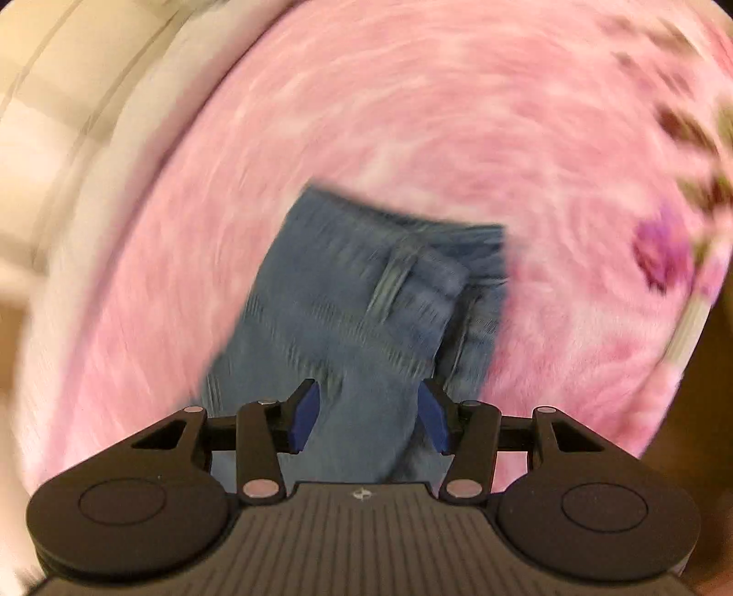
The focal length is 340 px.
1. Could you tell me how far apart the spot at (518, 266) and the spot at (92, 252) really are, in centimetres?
89.0 centimetres
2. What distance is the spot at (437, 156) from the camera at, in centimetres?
26.8 centimetres
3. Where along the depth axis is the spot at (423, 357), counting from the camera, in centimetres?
21.0 centimetres
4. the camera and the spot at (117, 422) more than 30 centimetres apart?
yes
